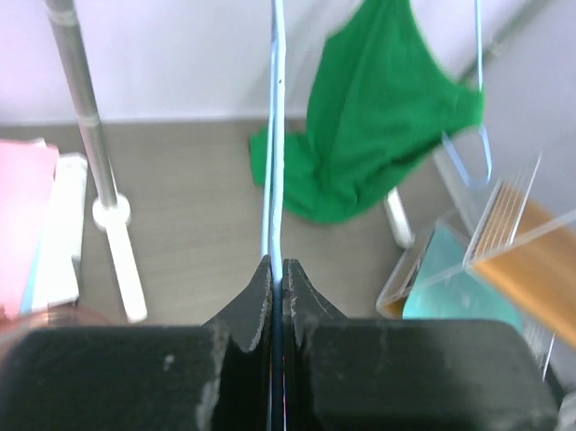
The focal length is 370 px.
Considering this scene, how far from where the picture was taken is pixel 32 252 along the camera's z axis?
0.549 m

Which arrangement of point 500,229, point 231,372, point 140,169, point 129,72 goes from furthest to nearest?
point 140,169 → point 129,72 → point 500,229 → point 231,372

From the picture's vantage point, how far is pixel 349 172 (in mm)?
621

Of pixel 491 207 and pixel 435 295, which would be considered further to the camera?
pixel 435 295

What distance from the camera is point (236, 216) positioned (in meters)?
0.694

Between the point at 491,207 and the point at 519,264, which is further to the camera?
the point at 491,207

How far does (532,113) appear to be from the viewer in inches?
30.31

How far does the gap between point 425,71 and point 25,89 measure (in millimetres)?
620

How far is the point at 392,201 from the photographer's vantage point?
79.9 cm

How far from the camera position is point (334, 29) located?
661 mm

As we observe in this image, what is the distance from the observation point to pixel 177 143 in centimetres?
72.8

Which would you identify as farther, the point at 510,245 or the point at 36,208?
the point at 36,208

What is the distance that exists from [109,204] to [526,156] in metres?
0.842

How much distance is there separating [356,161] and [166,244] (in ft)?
1.152

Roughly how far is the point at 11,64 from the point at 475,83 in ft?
3.037

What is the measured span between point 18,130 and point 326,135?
55.7 cm

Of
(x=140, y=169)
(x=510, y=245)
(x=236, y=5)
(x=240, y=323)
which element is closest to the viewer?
(x=240, y=323)

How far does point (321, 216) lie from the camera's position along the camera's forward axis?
0.722 m

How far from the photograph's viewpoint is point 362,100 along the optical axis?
57.4 centimetres

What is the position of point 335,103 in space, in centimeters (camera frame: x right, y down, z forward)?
(8.5, -20.1, 65.9)

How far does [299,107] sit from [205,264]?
42.8cm

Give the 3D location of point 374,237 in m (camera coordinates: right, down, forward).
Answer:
(0.180, 0.047, 0.765)

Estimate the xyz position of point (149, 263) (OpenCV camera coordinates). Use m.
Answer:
(-0.231, 0.081, 0.609)
